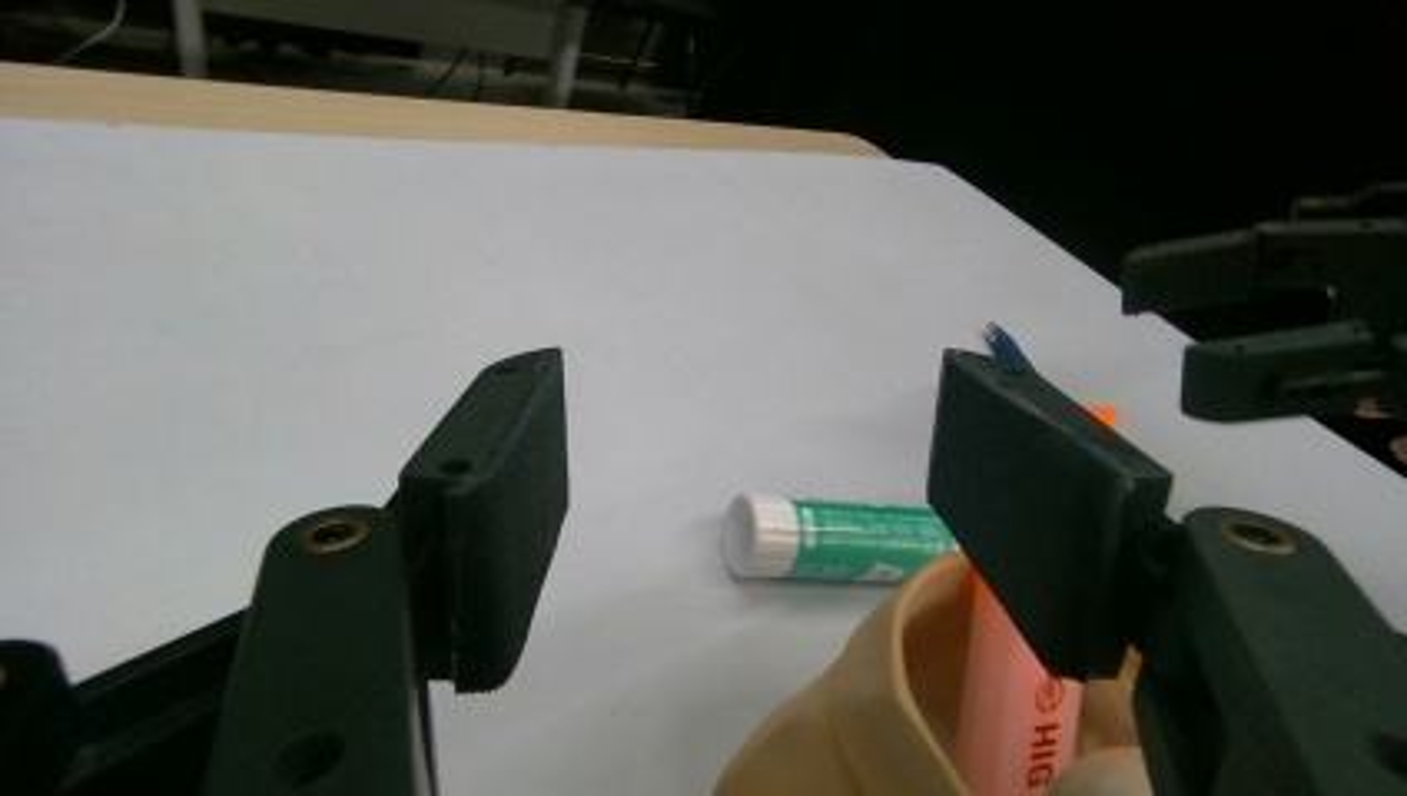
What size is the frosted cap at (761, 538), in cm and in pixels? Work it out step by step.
Actual size ≈ 2.4 cm
Opposite edges: (761, 495), (761, 575)
Size in pixels = 575 − 495 = 80 px
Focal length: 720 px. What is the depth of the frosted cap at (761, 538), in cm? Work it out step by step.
Depth = focal length × actual size ÷ size in pixels = 720 × 2.4 ÷ 80 = 21.6 cm
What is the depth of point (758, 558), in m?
0.213
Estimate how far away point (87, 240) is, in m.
0.239
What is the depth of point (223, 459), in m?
0.196
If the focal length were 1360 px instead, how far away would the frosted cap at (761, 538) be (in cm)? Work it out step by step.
Depth = focal length × actual size ÷ size in pixels = 1360 × 2.4 ÷ 80 = 40.8 cm
